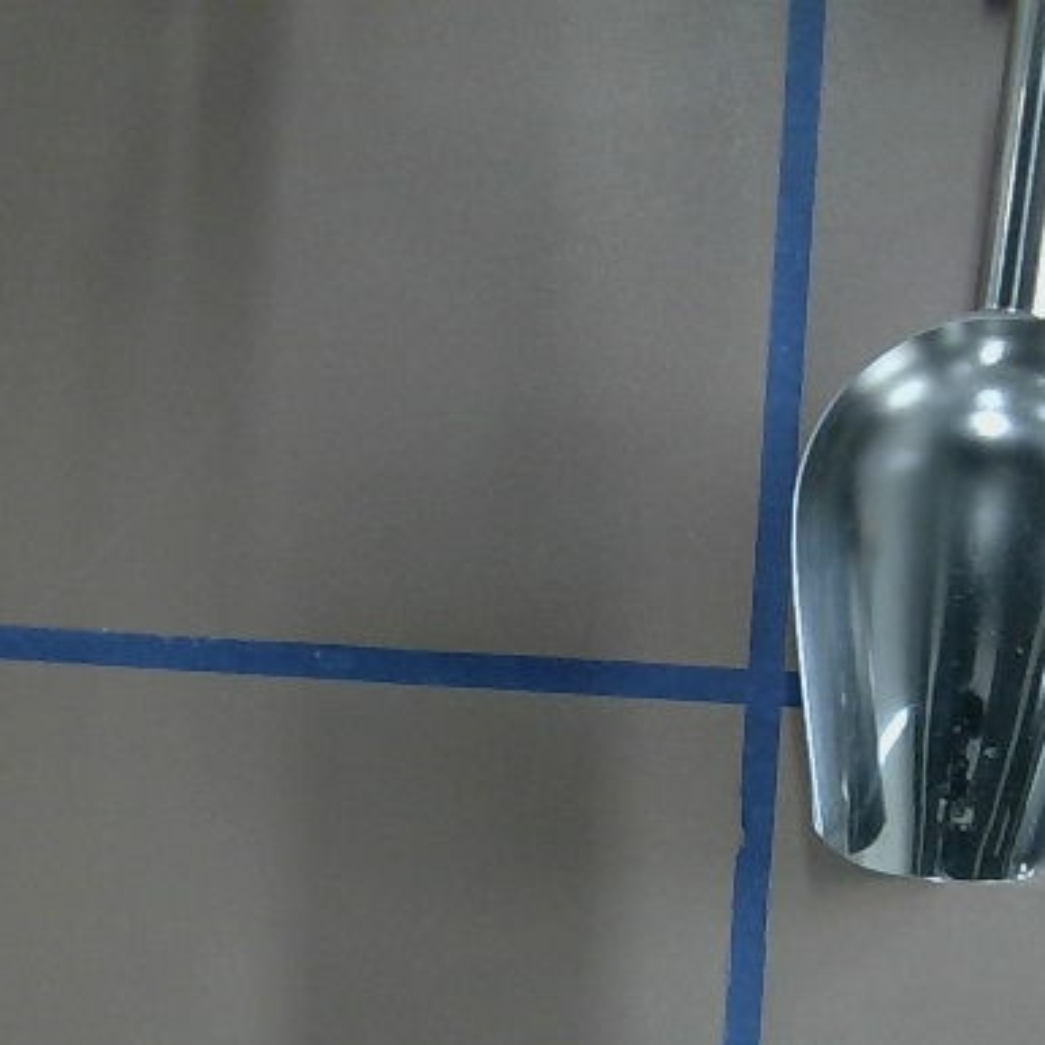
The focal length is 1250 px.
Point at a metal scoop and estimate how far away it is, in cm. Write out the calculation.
Location: (992, 637)
Edge pixels: (994, 142), (994, 881)
Size in pixels = 881 − 142 = 739 px
Real size ≈ 20.2 cm
Distance from the camera = focal length × real size / size in pixels = 1250 × 20.2 / 739 = 34.2 cm
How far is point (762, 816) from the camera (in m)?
0.347
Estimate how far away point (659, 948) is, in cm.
34.8
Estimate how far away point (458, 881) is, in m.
0.351
